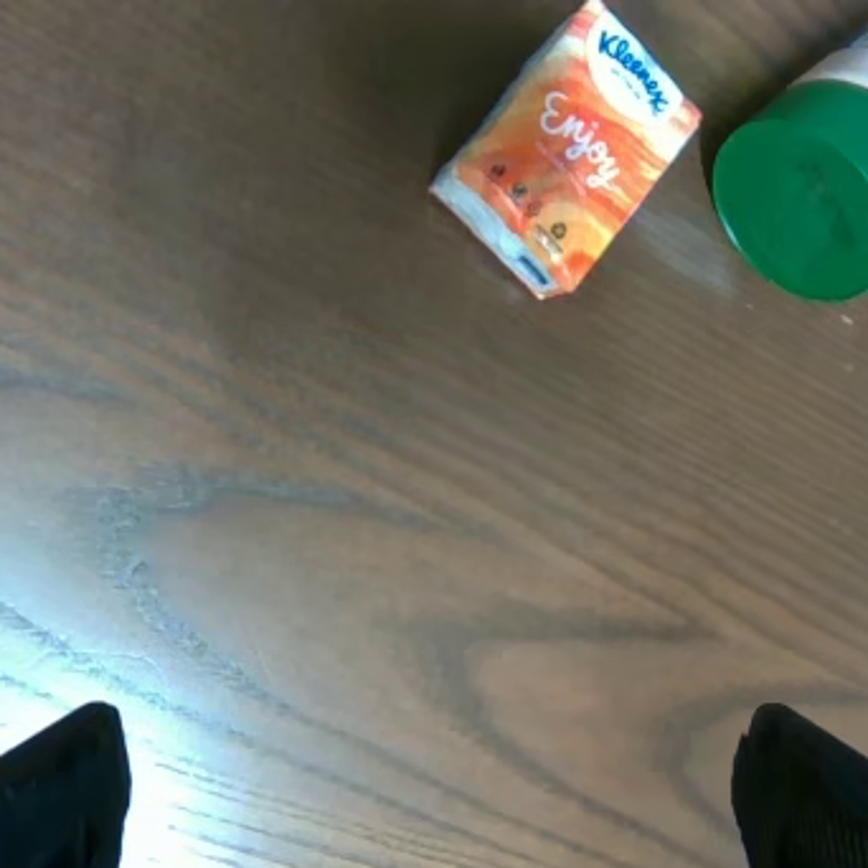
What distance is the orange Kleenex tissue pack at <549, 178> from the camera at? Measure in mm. 238
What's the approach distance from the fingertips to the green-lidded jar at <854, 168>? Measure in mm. 175
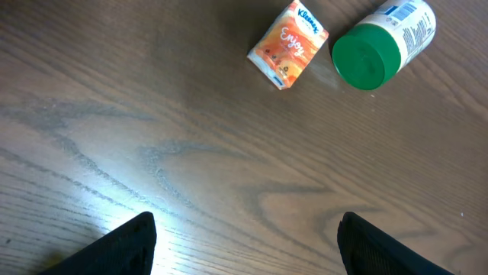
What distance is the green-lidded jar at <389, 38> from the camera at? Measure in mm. 231
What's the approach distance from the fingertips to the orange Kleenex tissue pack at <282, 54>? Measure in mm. 177
